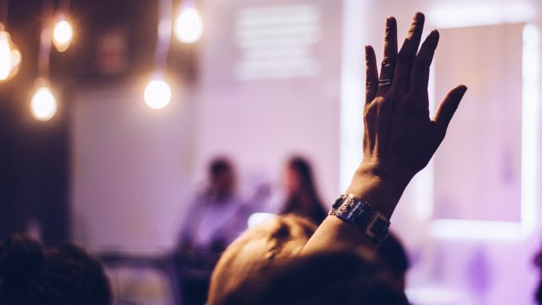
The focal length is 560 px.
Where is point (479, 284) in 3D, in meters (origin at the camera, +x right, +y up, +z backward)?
(1.83, -1.16, -4.91)

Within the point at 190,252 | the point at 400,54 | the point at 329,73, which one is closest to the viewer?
the point at 400,54

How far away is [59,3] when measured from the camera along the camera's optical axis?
22.4 feet

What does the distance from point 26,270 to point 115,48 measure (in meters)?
6.01

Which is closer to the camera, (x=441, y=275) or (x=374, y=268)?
(x=374, y=268)

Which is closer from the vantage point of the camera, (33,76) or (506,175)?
(506,175)

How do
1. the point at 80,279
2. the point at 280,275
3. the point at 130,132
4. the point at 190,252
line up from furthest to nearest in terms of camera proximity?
the point at 130,132 > the point at 190,252 > the point at 80,279 > the point at 280,275

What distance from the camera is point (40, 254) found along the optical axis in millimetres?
1119

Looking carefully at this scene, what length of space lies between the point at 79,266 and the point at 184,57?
5.50 meters

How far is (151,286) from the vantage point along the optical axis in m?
6.55

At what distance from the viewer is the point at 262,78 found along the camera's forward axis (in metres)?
6.09

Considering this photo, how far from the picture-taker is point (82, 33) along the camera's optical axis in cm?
690

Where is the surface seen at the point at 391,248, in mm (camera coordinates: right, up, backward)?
(346, -276, -1608)

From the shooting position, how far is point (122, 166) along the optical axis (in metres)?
6.85

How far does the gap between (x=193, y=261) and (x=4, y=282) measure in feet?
11.1

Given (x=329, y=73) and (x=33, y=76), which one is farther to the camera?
(x=33, y=76)

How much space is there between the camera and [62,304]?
3.57ft

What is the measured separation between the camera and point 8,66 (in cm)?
354

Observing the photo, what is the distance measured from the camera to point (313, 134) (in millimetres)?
5809

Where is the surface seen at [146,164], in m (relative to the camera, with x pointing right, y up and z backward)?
(-1.48, -0.14, -6.67)

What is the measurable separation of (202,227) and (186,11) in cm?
237

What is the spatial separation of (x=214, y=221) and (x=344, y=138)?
1.61 metres

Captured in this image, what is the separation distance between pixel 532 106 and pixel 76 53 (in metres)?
5.18
